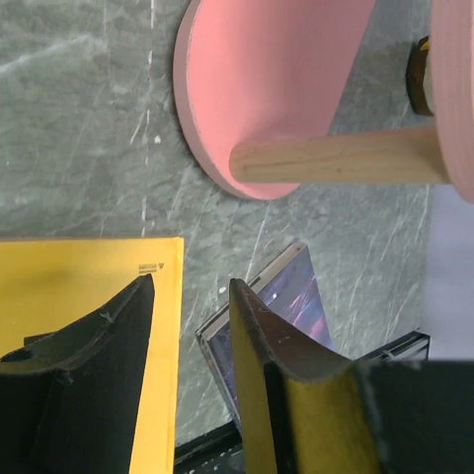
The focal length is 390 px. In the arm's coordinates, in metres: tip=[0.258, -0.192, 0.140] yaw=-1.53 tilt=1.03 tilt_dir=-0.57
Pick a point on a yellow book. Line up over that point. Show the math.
Yellow book: at (21, 288)
Where the gripper would land: (65, 254)
Offset right in the image ≈ -0.026 m
Offset up in the image ≈ -0.017 m
Image right, in the arm's axes = (cos(yaw), sin(yaw)) = (cos(-1.53), sin(-1.53)) = (0.041, -0.999)
Image up, in the arm's axes = (-sin(yaw), cos(yaw)) = (0.999, 0.041)
Move = offset right · image right + offset up · image up = -0.026 · (0.041, -0.999) + (-0.017) · (0.999, 0.041) = (-0.018, 0.025) m
New position = tip + move = (0.258, -0.192) + (-0.018, 0.025) = (0.240, -0.167) m
Length of the move = √((-0.018)² + 0.025²) = 0.031 m
Lined up before the move (within 0.02 m)? 0.031 ≥ 0.02, so no
